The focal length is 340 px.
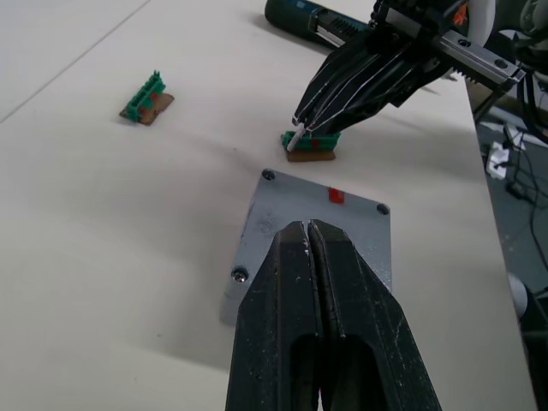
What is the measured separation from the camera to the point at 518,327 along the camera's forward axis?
234mm

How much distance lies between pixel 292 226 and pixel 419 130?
0.310 metres

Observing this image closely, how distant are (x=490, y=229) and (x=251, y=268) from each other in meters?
0.233

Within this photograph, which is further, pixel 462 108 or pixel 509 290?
pixel 462 108

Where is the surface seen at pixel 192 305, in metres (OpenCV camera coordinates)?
(-0.046, 0.056, 0.187)

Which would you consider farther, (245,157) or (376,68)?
(245,157)

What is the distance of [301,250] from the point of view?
0.075m

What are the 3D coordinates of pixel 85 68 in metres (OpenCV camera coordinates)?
(-0.166, -0.119, 0.291)

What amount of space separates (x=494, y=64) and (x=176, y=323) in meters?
0.202

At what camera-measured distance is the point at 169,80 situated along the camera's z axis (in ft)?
1.001

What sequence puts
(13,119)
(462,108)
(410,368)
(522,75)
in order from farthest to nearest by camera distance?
(462,108), (13,119), (522,75), (410,368)

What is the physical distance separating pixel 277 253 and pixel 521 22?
29.6 centimetres

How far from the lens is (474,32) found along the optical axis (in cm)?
20.2

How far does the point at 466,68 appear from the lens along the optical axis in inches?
6.40

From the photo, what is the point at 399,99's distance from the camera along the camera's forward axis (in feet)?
0.589

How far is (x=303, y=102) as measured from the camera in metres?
0.161

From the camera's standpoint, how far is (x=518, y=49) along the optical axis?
0.900ft

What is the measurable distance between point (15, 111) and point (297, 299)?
281mm

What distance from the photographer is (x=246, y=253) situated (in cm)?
15.8

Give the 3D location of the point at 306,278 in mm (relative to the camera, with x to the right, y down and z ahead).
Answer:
(6, 15, 67)

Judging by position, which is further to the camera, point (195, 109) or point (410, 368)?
point (195, 109)

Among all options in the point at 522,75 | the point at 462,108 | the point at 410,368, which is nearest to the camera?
the point at 410,368
